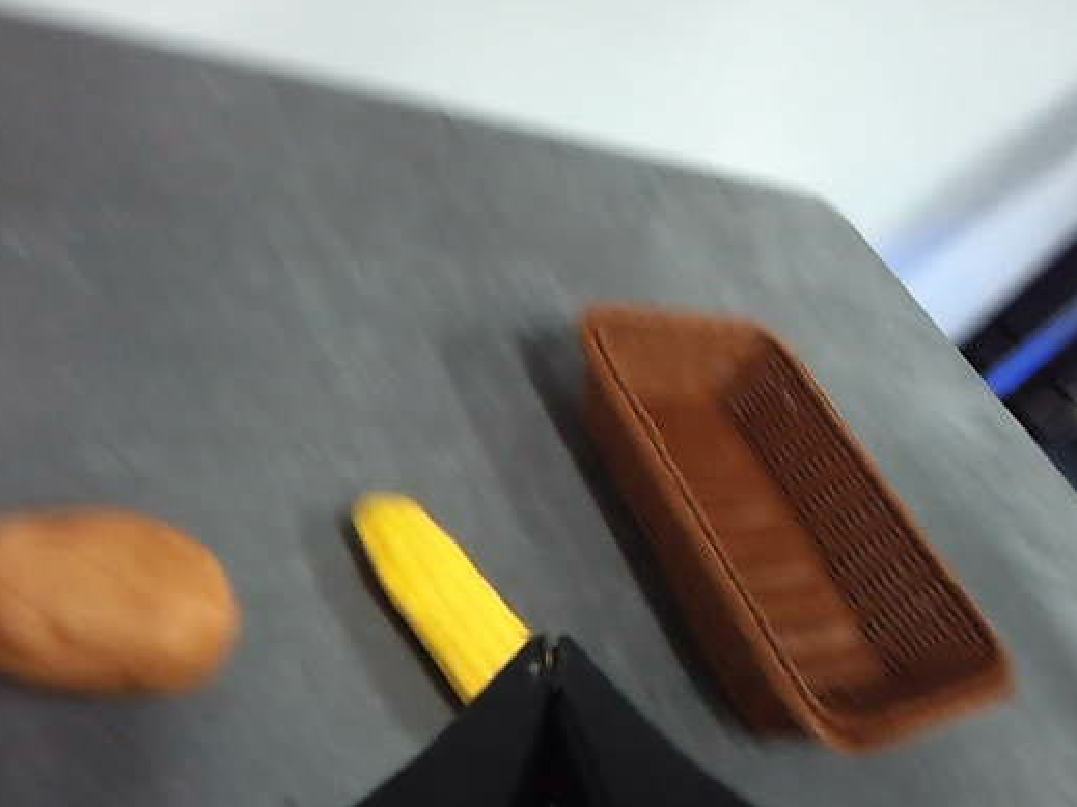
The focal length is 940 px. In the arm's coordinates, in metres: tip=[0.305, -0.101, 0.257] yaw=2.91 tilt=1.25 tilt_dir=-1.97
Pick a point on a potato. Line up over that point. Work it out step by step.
Potato: at (84, 598)
Going straight down, the gripper lands: below the image
Offset right in the image ~ -0.079 m
Offset up in the image ~ 0.122 m
Image right, in the arm's axes = (cos(yaw), sin(yaw)) = (cos(2.91), sin(2.91)) = (-0.973, 0.230)
Image up, in the arm's axes = (-sin(yaw), cos(yaw)) = (-0.230, -0.973)
Move = offset right * image right + offset up * image up = -0.079 * (-0.973, 0.230) + 0.122 * (-0.230, -0.973) = (0.049, -0.137) m
Goal = tip + move = (0.305, -0.101) + (0.049, -0.137) = (0.354, -0.238) m
Distance to move = sqrt(0.049**2 + (-0.137)**2) = 0.145 m
Lined up before the move (within 0.02 m)? 0.145 >= 0.02, so no
